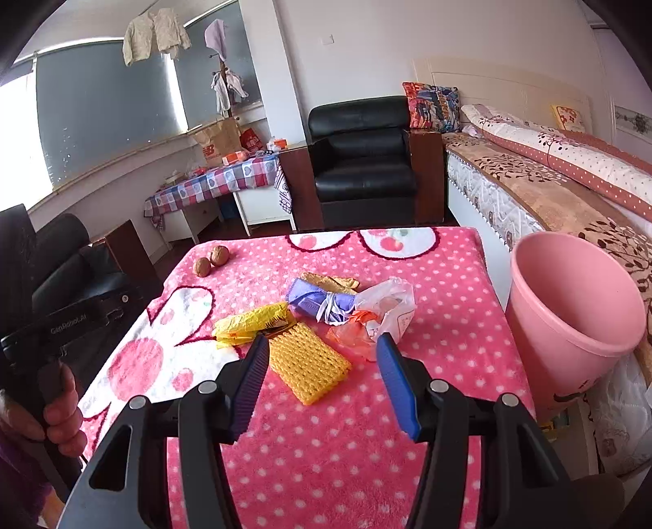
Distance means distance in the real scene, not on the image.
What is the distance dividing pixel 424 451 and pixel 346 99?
2.08m

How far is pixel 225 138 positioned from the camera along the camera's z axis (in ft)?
5.35

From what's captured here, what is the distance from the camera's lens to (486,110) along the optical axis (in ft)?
3.41

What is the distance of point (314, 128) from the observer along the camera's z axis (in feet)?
5.34

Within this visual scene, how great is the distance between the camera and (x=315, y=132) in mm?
1644

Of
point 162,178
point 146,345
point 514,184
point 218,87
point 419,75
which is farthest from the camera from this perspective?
point 162,178

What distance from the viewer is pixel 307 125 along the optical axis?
1755 mm

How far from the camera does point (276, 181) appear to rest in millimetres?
1378

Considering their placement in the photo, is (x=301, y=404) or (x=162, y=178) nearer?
(x=301, y=404)

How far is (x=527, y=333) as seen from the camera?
199mm

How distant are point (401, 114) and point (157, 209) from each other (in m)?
1.98

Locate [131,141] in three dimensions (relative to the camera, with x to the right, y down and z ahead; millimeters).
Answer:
(-1591, -1115, 1391)

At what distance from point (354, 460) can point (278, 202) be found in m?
1.53

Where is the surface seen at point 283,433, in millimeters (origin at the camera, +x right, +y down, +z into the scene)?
(-33, 127, 172)

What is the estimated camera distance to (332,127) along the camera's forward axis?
1.59 metres

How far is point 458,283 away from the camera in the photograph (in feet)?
0.87

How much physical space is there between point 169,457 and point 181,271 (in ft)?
1.10

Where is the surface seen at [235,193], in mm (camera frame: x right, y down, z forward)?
(-593, -558, 1552)

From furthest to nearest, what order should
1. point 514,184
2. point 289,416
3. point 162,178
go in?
point 162,178 → point 514,184 → point 289,416

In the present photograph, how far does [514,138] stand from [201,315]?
4.111ft

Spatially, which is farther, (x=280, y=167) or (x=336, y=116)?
(x=336, y=116)

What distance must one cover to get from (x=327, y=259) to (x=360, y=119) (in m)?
1.59

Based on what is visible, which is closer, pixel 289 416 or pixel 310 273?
pixel 289 416
